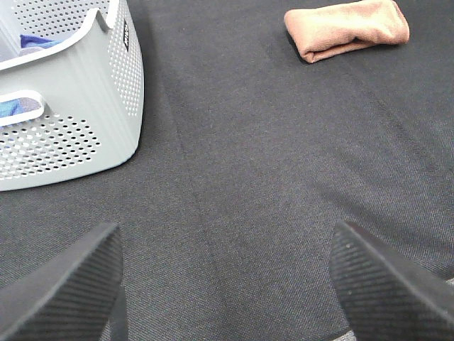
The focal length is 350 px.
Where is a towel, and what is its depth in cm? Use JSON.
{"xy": [347, 29], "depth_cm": 54.4}
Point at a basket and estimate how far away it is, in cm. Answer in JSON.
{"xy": [64, 106], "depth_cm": 36.2}
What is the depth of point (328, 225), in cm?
37.6
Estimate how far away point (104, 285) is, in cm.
10.5
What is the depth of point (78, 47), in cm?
32.6
